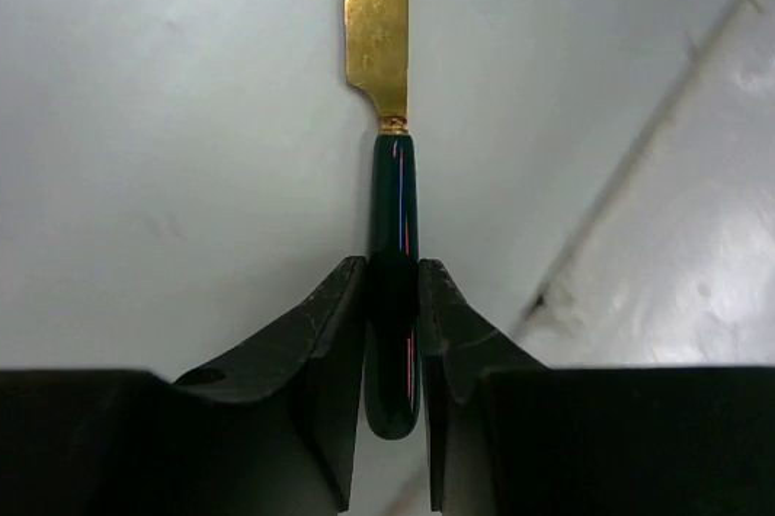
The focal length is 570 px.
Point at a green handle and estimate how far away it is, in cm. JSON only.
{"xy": [393, 362], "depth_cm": 14.8}
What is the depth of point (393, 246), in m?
0.146
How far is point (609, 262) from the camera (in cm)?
17.1
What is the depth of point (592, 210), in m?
0.170
